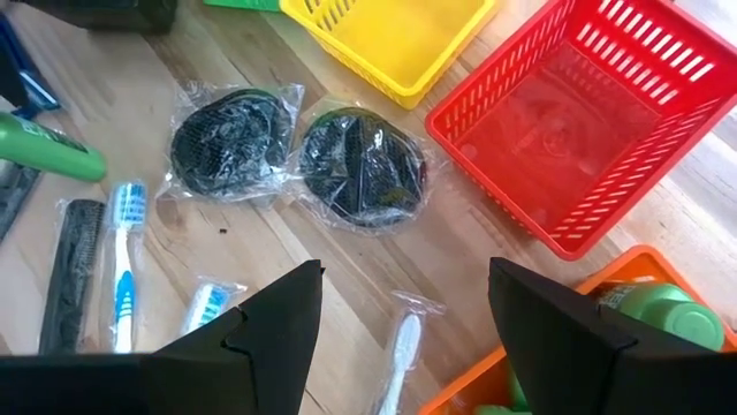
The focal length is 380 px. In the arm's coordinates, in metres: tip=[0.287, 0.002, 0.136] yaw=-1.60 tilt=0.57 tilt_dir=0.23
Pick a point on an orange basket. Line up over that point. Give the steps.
Orange basket: pixel (646, 259)
Where the gripper would land: (426, 277)
Offset right in the image ≈ 0.116 m
Offset up in the image ≈ 0.008 m
Image right, in the arm's axes = (cos(yaw), sin(yaw)) = (cos(-1.60), sin(-1.60)) = (-0.029, -1.000)
Image up, in the arm's axes = (-sin(yaw), cos(yaw)) = (1.000, -0.029)
Move = offset right × image right + offset up × image up = 0.116 × (-0.029, -1.000) + 0.008 × (1.000, -0.029) = (0.005, -0.116) m
Target = tip + move = (0.287, 0.002) + (0.005, -0.116) = (0.292, -0.114) m
Distance to move = √(0.005² + (-0.116)²) = 0.116 m
Already lined up (within 0.02 m)? 0.116 ≥ 0.02, so no
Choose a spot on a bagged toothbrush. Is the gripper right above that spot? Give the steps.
Bagged toothbrush: pixel (418, 307)
Where the gripper would land: (426, 277)
Offset right in the image ≈ -0.005 m
Offset up in the image ≈ -0.020 m
Image right, in the arm's axes = (cos(yaw), sin(yaw)) = (cos(-1.60), sin(-1.60)) = (-0.029, -1.000)
Image up, in the arm's axes = (-sin(yaw), cos(yaw)) = (1.000, -0.029)
Move = offset right × image right + offset up × image up = -0.005 × (-0.029, -1.000) + (-0.020) × (1.000, -0.029) = (-0.020, 0.006) m
Target = tip + move = (0.287, 0.002) + (-0.020, 0.006) = (0.267, 0.008) m
Distance to move = √((-0.020)² + 0.006²) = 0.021 m
Lined up (within 0.02 m)? 0.021 ≥ 0.02, so no
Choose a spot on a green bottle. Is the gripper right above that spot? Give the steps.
Green bottle: pixel (35, 145)
Where the gripper would land: (426, 277)
Offset right in the image ≈ -0.250 m
Offset up in the image ≈ 0.083 m
Image right, in the arm's axes = (cos(yaw), sin(yaw)) = (cos(-1.60), sin(-1.60)) = (-0.029, -1.000)
Image up, in the arm's axes = (-sin(yaw), cos(yaw)) = (1.000, -0.029)
Move = offset right × image right + offset up × image up = -0.250 × (-0.029, -1.000) + 0.083 × (1.000, -0.029) = (0.090, 0.248) m
Target = tip + move = (0.287, 0.002) + (0.090, 0.248) = (0.377, 0.250) m
Distance to move = √(0.090² + 0.248²) = 0.264 m
Lined up (within 0.02 m)? 0.264 ≥ 0.02, so no
